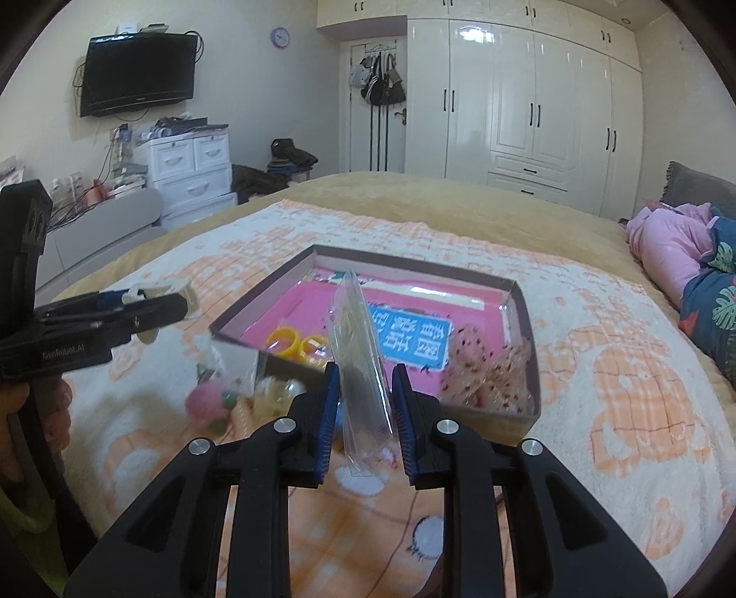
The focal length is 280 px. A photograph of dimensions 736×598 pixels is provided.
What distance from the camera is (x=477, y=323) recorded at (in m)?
0.32

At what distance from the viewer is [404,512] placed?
14.4 centimetres

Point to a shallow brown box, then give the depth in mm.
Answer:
(475, 418), 181 mm

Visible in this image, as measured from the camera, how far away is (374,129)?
9.349 ft

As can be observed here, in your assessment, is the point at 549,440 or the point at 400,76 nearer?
the point at 549,440

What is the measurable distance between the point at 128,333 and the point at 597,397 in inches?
15.38

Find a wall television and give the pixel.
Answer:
(137, 73)

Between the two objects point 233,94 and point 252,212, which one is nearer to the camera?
point 252,212

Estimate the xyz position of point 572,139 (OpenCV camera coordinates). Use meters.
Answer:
(1.834, -1.443, 1.672)

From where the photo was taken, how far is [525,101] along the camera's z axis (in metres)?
1.71

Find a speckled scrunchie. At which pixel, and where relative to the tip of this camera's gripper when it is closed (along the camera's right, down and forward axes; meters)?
(487, 364), offset (0.107, 0.018, 0.101)

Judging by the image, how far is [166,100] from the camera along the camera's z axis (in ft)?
3.34

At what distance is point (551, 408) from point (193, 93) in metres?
2.11

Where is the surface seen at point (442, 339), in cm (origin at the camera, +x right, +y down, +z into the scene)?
(8.3, 4.0, 29.6)

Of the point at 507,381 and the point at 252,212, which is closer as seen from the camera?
the point at 507,381

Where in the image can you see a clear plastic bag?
(364,341)

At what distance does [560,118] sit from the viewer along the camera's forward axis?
1.63 meters

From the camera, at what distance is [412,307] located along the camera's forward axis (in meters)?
0.35

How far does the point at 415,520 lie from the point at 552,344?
25.3cm

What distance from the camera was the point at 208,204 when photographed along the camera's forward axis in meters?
1.37

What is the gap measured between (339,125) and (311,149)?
672 mm
